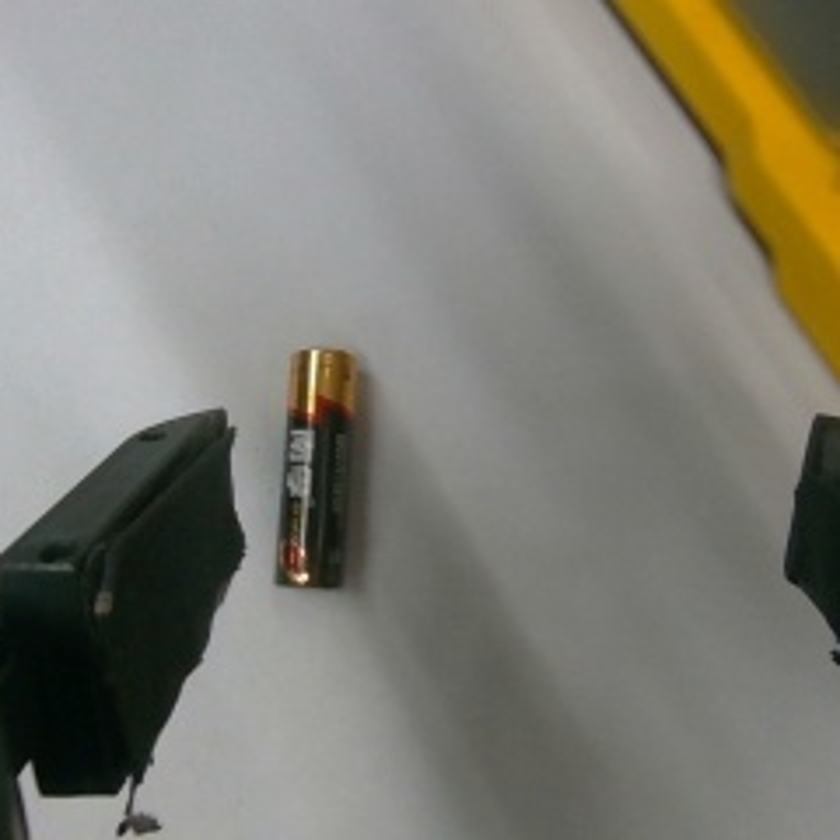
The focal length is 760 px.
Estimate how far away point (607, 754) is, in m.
0.160
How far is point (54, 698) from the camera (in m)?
0.066
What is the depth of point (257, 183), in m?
0.179
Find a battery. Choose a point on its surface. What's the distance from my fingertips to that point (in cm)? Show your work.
Where the fingertips would meet: at (496, 463), depth ≈ 11.2 cm
Battery: at (320, 463), depth ≈ 15.4 cm
Forward = object depth - fingertip depth = 15.4 - 11.2 = 4.2 cm
Right of the fingertips ≈ -3.2 cm
Down from the fingertips ≈ 0.3 cm
Total distance = sqrt(forward^2 + right^2 + down^2) = sqrt(4.2^2 + (-3.2)^2 + 0.3^2) = 5.3 cm
